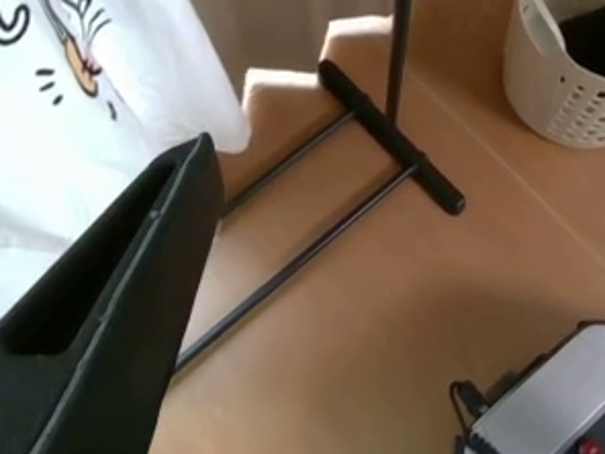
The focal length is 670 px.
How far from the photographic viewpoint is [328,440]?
3.655 ft

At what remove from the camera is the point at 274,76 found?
134.3 centimetres

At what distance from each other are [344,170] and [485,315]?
377 millimetres

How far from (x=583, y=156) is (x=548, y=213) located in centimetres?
14.8

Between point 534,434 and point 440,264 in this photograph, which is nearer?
point 534,434

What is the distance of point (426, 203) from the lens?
1.229 m

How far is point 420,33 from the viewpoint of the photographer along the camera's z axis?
1.357m

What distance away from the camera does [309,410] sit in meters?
1.133

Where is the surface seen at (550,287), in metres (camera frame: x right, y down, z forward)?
(0.450, 0.111, 1.155)

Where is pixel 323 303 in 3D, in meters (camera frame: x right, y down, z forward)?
(0.042, 0.134, 1.187)

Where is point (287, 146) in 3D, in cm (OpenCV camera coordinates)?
(-2.5, -15.7, 129.2)

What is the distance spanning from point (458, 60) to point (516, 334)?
1.880 ft

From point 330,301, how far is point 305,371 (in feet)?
0.409

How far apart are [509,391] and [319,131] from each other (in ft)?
2.062

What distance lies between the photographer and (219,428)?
1142 mm

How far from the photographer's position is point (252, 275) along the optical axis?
3.978 feet

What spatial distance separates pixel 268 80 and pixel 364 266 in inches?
16.95

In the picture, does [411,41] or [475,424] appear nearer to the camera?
[475,424]

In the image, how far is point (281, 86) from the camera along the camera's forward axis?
1337 mm

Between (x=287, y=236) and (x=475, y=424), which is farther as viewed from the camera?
(x=287, y=236)

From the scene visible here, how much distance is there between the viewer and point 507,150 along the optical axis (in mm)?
1249
